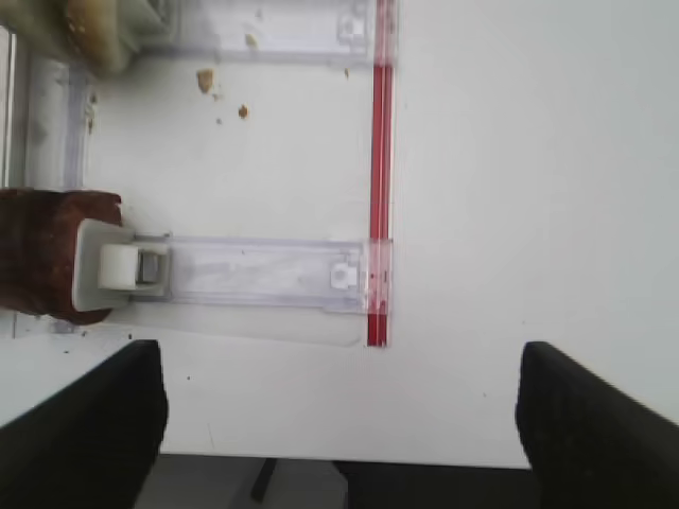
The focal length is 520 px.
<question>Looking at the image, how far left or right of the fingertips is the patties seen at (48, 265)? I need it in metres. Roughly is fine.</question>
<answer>left by 0.12 m</answer>
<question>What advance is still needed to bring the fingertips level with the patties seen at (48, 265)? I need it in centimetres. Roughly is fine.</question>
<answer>approx. 9 cm</answer>
